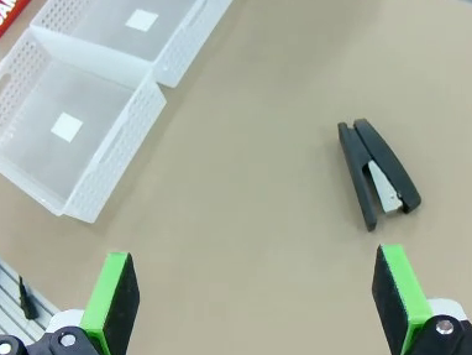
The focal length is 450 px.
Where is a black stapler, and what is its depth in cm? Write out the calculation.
Pixel: (370, 157)
Opposite edges: (352, 177), (399, 163)
Span in the image = sqrt((399 - 352)**2 + (177 - 163)**2) = 49 px
Actual span ~ 5.3 cm
Distance from the camera = focal length * actual span / span in the image = 450 * 5.3 / 49 = 48.7 cm
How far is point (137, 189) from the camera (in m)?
0.56
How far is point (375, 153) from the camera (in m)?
0.46
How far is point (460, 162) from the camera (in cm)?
46.0
